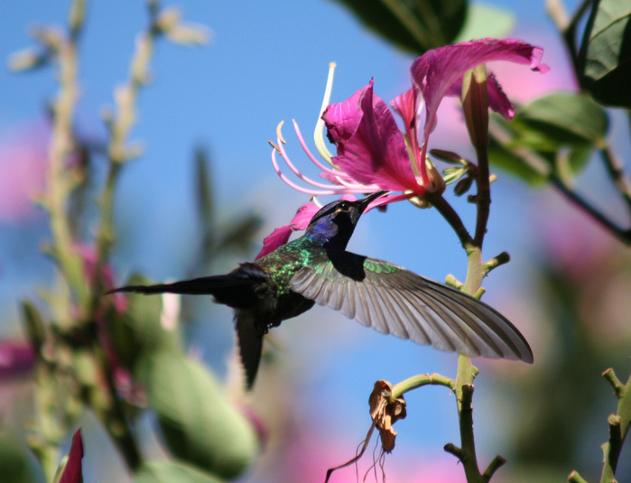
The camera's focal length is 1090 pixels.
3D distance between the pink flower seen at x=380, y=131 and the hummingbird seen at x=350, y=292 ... 5cm
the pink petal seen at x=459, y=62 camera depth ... 33cm
